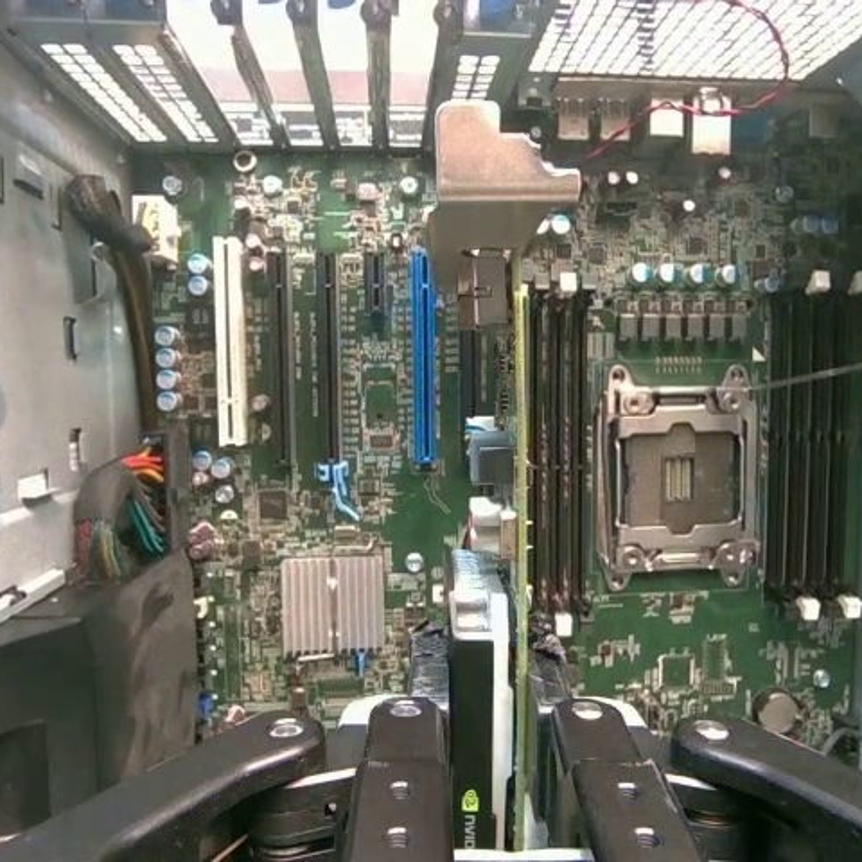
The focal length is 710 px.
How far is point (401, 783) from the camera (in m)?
0.085
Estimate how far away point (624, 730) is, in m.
0.102
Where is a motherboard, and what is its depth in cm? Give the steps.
Pixel: (349, 421)
Edge pixels: (169, 417), (858, 429)
Size in the image = √((858 - 169)² + (429 - 417)²) = 689 px
Real size ≈ 31.4 cm
Distance = focal length · real size / size in the image = 710 · 31.4 / 689 = 32.4 cm
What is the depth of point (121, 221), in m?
0.243
